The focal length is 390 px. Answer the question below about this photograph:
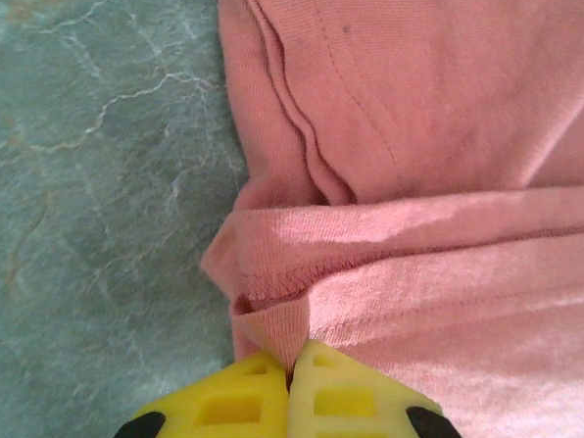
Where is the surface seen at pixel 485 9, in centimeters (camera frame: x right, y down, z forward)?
(5.9, -6.4, 11.7)

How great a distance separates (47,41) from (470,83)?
117mm

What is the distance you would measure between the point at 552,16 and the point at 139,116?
0.130 metres

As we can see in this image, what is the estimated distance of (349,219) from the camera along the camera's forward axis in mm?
105

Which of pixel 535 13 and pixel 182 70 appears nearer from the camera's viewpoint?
pixel 182 70

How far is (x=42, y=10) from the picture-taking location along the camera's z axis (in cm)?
8.7

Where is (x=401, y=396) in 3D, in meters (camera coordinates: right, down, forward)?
(0.019, 0.031, 0.066)

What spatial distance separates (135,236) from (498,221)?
11.2cm

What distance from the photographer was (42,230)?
3.78 inches

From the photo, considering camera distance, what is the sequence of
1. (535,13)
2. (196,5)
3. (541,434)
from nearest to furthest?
(196,5), (535,13), (541,434)

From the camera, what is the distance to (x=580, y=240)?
137mm

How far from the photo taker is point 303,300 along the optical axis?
9.3 cm

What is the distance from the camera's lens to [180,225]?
4.17 inches

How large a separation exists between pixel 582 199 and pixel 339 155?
94 mm

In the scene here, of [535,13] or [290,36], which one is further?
[535,13]

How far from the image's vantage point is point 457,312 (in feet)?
0.414

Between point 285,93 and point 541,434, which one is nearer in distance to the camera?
point 285,93

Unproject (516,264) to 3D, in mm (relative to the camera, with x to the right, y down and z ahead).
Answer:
(76, 15, 130)

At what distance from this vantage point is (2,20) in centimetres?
8.5

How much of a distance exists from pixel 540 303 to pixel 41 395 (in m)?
0.162

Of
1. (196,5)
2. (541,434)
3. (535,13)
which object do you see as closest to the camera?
(196,5)

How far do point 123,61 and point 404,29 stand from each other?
7.7cm

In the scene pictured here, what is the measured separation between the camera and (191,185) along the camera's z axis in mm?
105
